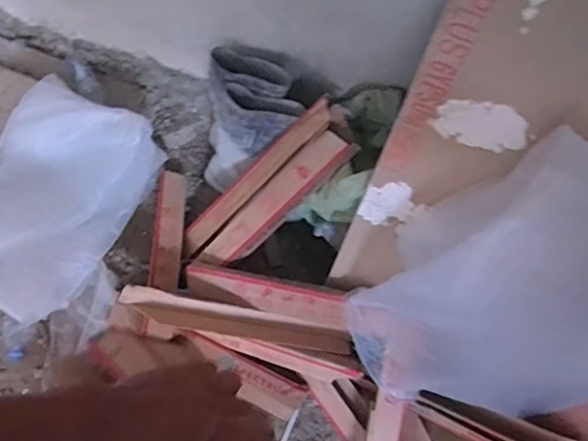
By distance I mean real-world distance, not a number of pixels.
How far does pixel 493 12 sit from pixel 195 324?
83.1cm

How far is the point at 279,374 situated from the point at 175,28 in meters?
0.85

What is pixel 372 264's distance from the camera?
3.737 feet

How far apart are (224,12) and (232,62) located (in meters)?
0.11

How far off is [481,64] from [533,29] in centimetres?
8.6

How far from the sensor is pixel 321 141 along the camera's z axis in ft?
3.64

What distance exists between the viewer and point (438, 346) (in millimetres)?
1024

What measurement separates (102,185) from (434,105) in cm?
75.1

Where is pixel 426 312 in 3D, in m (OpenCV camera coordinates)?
(0.235, 0.165, 0.990)

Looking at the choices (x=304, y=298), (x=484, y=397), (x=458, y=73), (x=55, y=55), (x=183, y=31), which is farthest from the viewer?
(x=55, y=55)

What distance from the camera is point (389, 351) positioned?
1.09 metres

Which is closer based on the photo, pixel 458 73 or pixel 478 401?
pixel 458 73

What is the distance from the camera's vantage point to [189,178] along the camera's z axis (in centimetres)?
142.1

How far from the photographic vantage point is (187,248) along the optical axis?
1281 millimetres

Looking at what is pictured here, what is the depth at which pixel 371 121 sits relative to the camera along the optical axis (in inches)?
47.30

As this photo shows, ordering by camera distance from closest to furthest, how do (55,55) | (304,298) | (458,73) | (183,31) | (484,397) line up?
1. (458,73)
2. (484,397)
3. (304,298)
4. (183,31)
5. (55,55)

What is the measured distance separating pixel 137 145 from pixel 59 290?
14.70 inches

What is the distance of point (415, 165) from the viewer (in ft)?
3.33

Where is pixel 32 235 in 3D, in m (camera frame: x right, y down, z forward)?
(-0.578, 0.033, 1.169)

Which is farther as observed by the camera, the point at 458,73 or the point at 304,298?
the point at 304,298

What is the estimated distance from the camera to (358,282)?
116.9 cm

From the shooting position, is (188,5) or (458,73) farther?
(188,5)

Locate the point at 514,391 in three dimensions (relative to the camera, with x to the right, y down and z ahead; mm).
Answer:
(396, 308, 1013)
